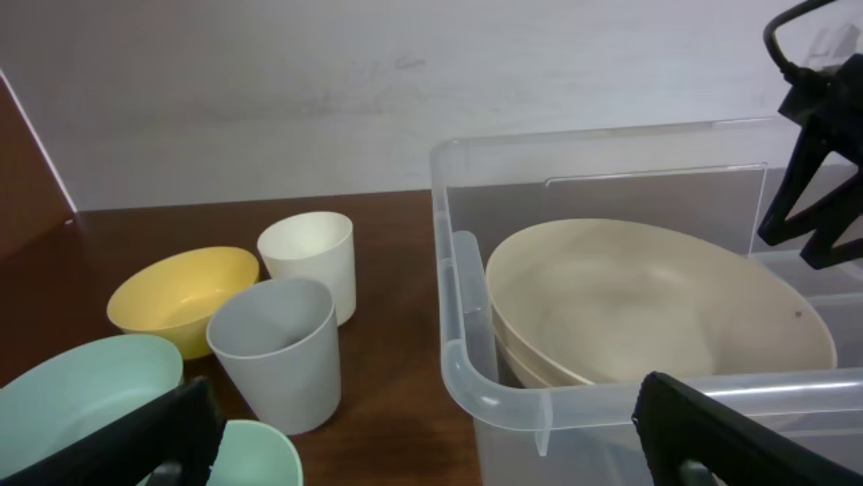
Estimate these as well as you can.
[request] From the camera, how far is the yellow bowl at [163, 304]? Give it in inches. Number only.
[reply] 15.6
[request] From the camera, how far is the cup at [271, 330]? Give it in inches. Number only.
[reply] 11.8
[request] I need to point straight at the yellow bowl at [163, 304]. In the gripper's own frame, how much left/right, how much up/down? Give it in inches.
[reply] 9.7 to the left, 6.0 down
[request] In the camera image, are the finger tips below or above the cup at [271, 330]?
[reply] below
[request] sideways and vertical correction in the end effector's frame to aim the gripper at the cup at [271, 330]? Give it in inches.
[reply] 4.3 to the left, 4.4 down
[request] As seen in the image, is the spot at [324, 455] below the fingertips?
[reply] yes
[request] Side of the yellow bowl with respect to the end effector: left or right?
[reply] left
